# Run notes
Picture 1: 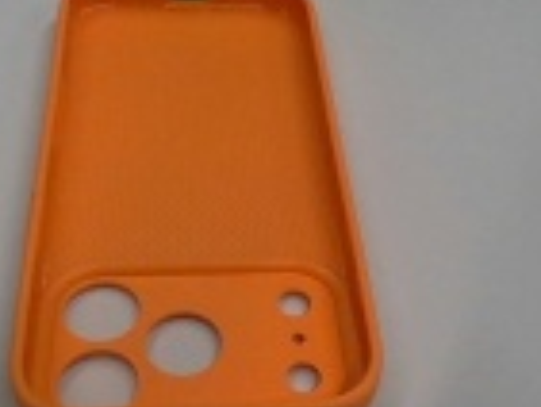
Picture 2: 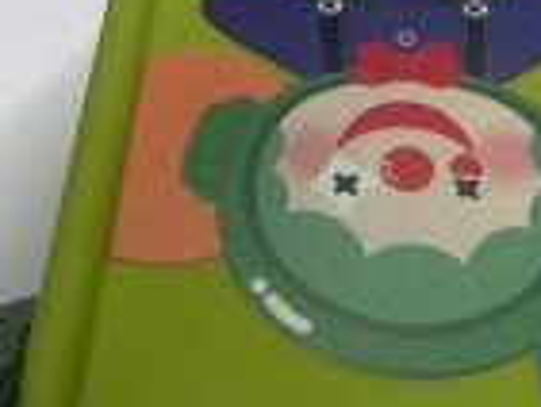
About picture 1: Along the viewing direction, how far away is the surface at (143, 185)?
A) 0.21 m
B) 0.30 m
A)
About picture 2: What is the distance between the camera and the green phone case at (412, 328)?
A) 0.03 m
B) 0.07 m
B)
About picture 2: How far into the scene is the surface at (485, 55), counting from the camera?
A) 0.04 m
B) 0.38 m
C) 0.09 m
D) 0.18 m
C)
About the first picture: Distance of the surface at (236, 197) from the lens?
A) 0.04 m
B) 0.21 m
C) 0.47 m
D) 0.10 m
B)
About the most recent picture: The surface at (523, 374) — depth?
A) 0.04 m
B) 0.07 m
B)
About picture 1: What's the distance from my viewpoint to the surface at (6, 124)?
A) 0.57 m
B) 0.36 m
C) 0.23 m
C)
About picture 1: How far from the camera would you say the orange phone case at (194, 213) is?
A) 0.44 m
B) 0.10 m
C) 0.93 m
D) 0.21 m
D)
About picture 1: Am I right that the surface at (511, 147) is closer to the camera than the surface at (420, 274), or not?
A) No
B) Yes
A)
